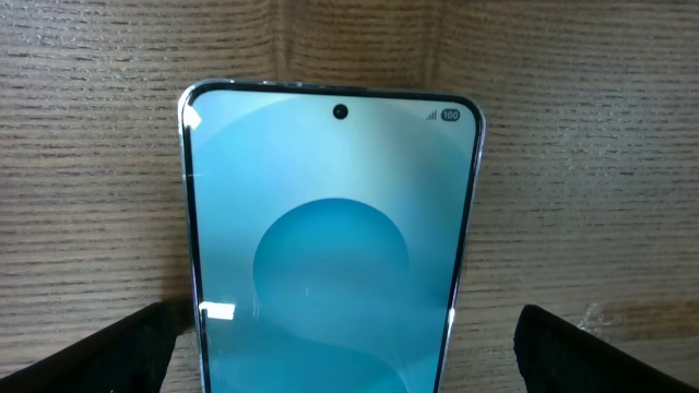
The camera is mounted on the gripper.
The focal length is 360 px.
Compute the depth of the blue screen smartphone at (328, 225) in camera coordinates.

3.5in

